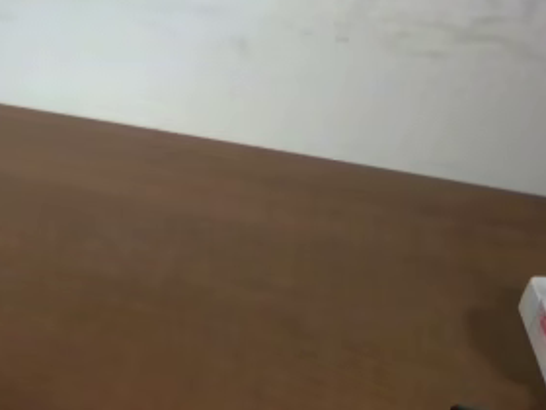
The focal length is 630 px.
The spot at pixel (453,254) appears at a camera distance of 20.5in.
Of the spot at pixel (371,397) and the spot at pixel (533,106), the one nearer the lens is the spot at pixel (371,397).
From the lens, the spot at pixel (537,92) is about 23.4in away.
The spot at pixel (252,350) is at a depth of 14.9in.
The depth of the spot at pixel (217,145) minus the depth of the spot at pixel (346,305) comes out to 7.8in.
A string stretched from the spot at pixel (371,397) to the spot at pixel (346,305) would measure 3.1in.
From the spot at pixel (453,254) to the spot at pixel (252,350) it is 8.2in.
